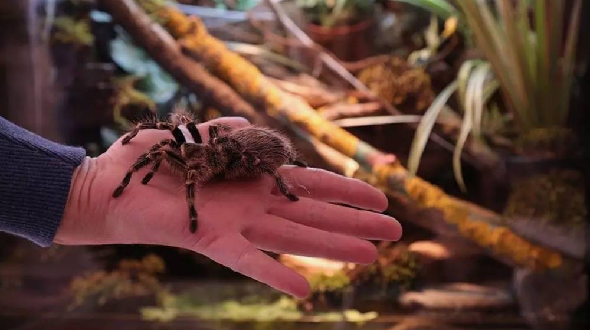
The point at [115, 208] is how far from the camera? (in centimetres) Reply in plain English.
The depth is 42.8 cm.

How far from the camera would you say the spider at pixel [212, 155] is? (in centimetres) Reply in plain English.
Estimated at 45.0 cm.

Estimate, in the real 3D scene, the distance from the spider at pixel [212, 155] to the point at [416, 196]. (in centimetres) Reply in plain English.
I'd say 23.8 cm.

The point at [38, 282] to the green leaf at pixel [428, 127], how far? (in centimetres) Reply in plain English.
They're about 35.9 cm apart.

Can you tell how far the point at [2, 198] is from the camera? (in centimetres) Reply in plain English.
Looks like 41.4 cm.

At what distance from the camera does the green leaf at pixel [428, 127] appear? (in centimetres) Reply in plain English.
It's 66.4 cm away.

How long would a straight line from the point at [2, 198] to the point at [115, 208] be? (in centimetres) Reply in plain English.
The distance is about 5.8 cm.

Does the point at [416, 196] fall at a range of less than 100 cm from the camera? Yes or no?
Yes.

